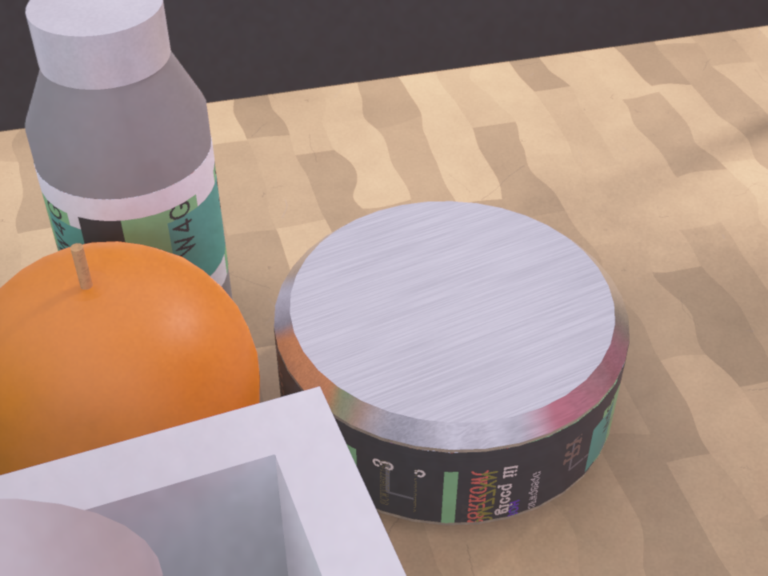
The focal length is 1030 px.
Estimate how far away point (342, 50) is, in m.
0.556
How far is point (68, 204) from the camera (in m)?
0.244
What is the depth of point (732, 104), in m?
0.375
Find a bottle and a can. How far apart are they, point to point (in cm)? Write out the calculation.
Bottle: at (122, 133), depth: about 23.2 cm
Can: at (457, 357), depth: about 23.1 cm
Difference across the image: about 9.1 cm
Depth difference = 23.2 - 23.1 = 0.1 cm
Total distance = sqrt(difference across the image^2 + depth difference^2) = sqrt(9.1^2 + 0.1^2) = 9.1 cm
